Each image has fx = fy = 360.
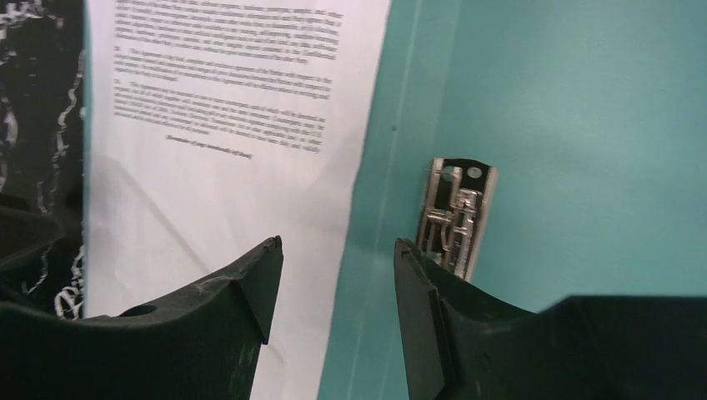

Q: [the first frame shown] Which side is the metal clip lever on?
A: right
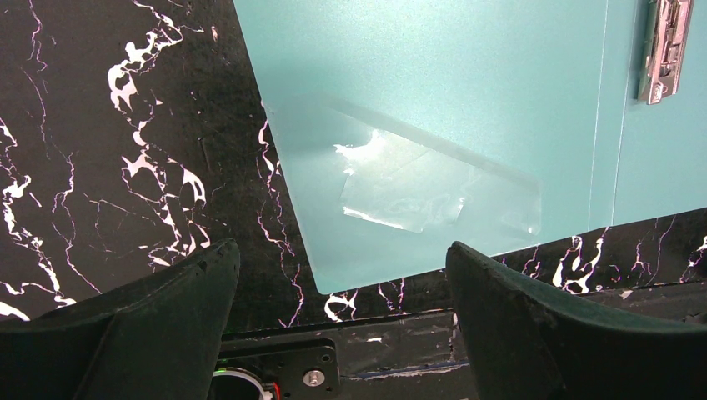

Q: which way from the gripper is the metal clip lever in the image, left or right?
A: right
